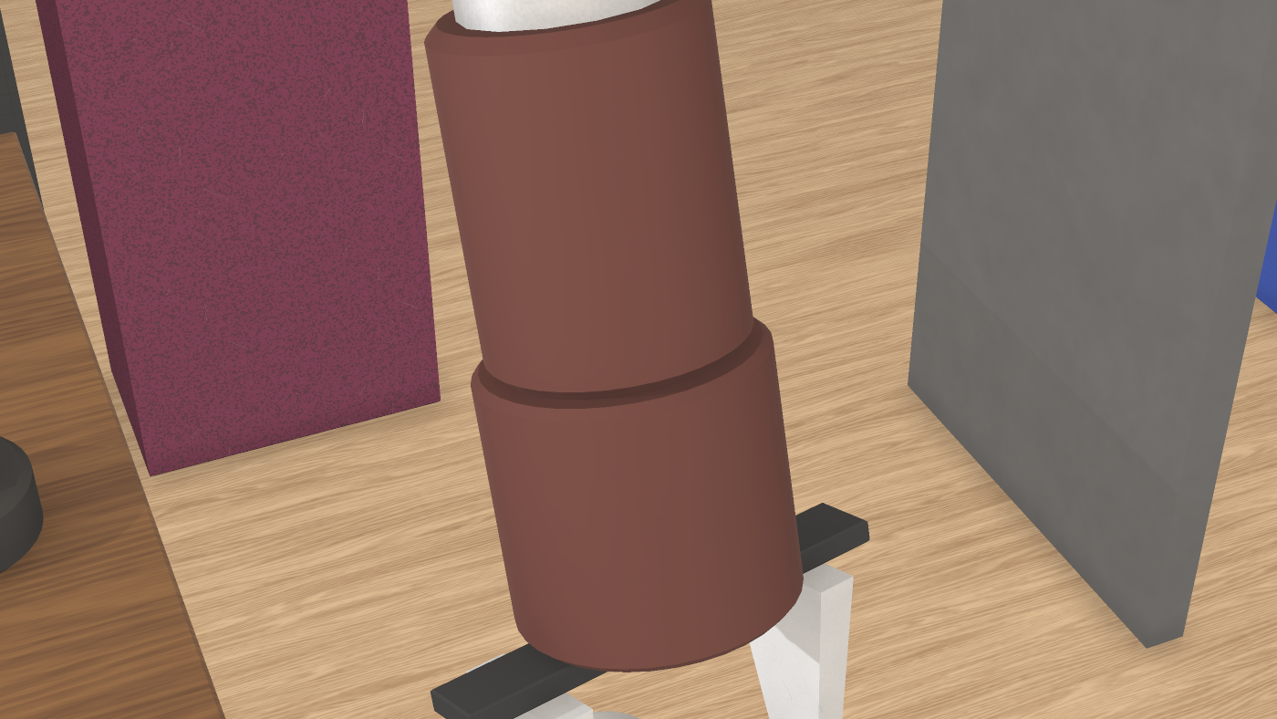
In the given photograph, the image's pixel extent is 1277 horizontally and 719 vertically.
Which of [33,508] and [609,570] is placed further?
[33,508]

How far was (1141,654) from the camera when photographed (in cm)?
195.9

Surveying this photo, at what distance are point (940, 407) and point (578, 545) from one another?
186.4cm

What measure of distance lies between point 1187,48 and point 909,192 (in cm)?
101.1

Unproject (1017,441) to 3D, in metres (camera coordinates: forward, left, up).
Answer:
(2.101, -0.404, -0.087)

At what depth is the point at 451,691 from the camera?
434 millimetres

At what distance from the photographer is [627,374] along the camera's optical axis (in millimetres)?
406

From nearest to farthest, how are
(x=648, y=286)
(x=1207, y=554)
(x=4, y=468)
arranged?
(x=648, y=286) → (x=4, y=468) → (x=1207, y=554)

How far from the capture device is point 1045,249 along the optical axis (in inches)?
76.93

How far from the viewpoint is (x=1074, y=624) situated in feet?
6.54

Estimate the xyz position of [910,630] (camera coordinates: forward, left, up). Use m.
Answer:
(1.989, -0.275, -0.273)

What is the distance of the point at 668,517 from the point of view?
1.359 ft

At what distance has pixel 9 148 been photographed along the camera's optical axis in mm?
1175

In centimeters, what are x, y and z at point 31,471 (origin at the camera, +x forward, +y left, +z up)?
(88.0, 27.1, -5.0)

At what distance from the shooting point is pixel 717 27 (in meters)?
3.07

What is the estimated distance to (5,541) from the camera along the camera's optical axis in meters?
0.86

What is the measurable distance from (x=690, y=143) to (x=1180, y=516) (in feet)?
5.12

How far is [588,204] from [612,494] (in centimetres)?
6.2

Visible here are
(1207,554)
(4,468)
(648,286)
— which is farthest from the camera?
(1207,554)

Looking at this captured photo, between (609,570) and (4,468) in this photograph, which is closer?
(609,570)

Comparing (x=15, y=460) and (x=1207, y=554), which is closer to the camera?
(x=15, y=460)

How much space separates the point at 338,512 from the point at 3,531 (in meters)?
1.29

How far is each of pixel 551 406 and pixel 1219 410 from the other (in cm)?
149.1
